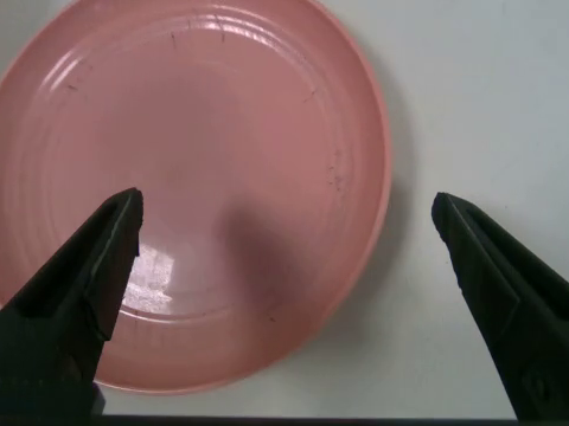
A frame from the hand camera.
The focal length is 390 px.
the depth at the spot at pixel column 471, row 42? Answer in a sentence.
From where the picture was taken, the spot at pixel column 471, row 42 is about 19 centimetres away.
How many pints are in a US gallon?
Eight pints
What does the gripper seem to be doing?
Possibly reaching to grasp a plate's rim
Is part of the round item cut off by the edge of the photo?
Yes, it is.
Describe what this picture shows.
A shiny pink plate sits on a pale surface, with the two dark fingers of a gripper reaching in from the left and right.
